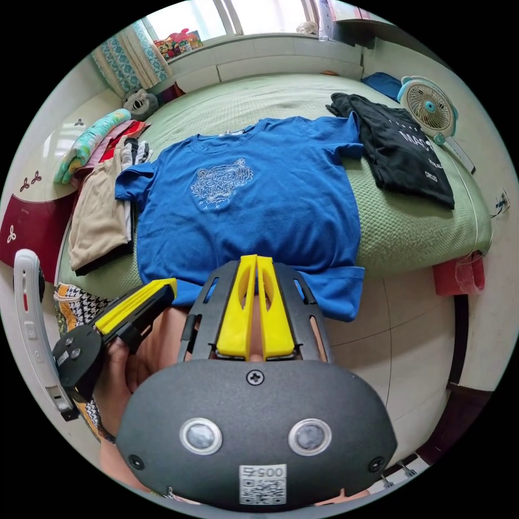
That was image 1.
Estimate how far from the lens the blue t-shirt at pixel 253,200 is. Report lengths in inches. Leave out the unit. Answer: 8.6
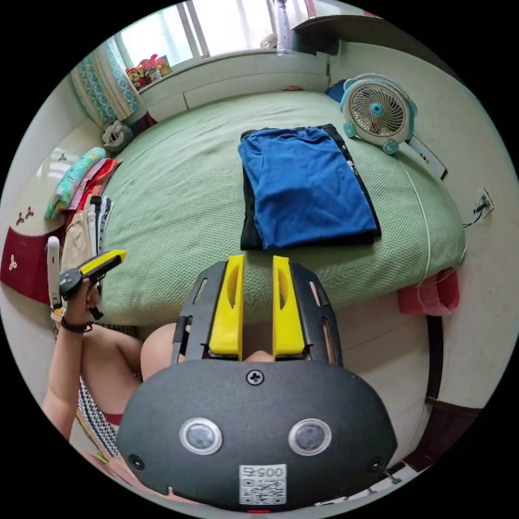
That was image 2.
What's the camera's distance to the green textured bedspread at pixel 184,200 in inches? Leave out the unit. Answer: 13.3
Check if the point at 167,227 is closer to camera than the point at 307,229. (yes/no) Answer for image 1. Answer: No
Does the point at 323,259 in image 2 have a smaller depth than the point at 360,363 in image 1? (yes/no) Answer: Yes
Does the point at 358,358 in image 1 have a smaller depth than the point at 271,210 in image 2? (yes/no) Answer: No
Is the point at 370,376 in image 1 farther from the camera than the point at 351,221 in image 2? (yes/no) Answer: Yes
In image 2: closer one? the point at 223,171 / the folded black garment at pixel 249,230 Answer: folded black garment at pixel 249,230
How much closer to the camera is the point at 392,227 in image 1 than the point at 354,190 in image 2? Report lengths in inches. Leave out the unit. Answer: 2.2
